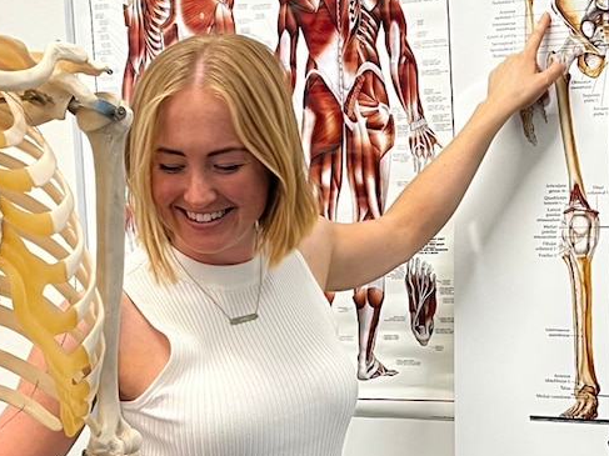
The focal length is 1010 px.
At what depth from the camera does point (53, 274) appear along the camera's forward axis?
2.42ft

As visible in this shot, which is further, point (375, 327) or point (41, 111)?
point (375, 327)

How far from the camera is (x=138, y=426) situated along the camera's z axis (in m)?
1.06

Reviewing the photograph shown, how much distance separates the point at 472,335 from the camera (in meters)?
1.33

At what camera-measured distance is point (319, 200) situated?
143cm

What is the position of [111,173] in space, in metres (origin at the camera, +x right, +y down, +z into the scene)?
(-0.15, -0.04, 0.79)

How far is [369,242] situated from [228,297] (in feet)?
0.80

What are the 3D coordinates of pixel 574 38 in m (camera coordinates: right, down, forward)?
(0.34, -0.24, 1.26)

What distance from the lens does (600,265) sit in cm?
128

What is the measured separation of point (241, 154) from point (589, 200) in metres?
0.49

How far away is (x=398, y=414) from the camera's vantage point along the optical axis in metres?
1.42

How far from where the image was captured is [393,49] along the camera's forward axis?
1.37 m

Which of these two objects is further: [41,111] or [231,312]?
[231,312]

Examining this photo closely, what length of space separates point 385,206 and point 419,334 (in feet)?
0.60

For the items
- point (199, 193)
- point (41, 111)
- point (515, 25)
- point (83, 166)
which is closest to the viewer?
point (41, 111)

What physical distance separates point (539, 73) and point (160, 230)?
0.52 metres

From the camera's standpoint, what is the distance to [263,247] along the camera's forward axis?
1.15m

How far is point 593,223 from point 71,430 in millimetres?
753

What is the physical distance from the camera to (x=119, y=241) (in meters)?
0.81

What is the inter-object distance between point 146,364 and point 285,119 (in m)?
0.30

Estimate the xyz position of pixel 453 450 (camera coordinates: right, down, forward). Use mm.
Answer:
(206, 308, 1404)

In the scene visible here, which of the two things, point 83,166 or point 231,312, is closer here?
point 231,312

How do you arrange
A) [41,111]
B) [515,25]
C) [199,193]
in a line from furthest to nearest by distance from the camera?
[515,25]
[199,193]
[41,111]
